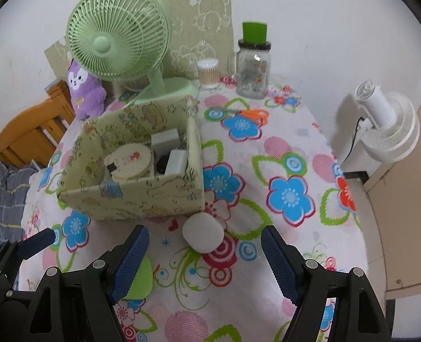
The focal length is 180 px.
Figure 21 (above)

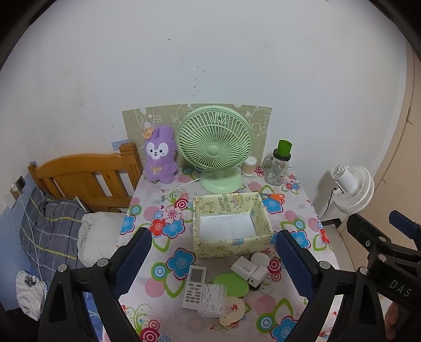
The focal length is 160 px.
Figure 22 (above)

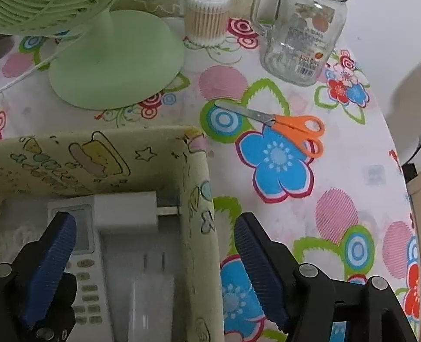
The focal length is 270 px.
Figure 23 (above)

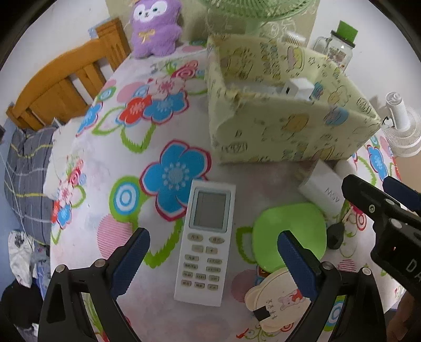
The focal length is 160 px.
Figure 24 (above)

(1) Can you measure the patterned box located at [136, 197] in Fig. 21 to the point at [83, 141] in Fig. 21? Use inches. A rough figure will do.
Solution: About 6 in
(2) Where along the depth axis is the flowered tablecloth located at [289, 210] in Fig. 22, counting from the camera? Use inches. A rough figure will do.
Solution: About 21 in
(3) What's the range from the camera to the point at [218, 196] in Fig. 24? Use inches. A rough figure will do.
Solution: About 6 in
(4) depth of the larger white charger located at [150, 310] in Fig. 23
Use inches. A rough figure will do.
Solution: About 6 in
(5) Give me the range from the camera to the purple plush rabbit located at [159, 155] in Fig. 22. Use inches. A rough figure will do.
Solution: About 23 in
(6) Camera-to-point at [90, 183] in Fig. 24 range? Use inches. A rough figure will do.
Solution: About 7 in
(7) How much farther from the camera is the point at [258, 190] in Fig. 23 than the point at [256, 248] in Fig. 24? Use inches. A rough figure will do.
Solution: 4 in
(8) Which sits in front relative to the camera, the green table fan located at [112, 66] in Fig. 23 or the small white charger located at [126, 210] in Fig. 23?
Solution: The small white charger
